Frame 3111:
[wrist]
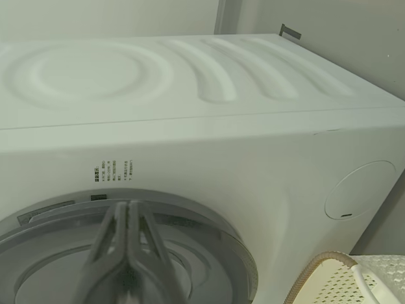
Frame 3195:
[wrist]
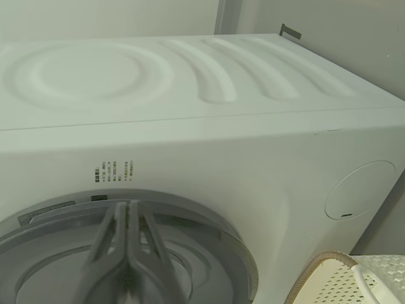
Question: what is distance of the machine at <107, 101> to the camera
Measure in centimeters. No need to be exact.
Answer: It's 42 cm away.

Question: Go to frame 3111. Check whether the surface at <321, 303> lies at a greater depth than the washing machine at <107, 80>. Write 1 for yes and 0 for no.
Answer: 1

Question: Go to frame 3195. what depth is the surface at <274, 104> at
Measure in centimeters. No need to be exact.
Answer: Maybe 48 cm.

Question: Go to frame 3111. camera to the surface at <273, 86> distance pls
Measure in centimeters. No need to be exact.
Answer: Approximately 54 cm.

